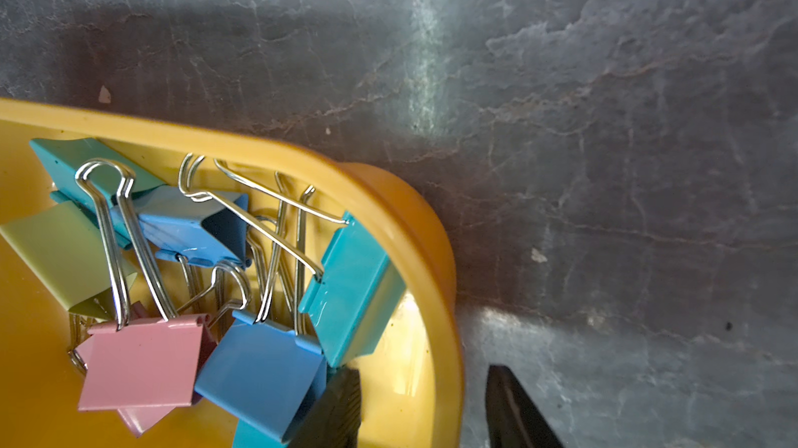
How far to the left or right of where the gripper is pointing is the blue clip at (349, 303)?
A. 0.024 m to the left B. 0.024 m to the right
A
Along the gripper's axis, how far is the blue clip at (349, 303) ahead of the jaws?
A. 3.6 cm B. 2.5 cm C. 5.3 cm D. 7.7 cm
B
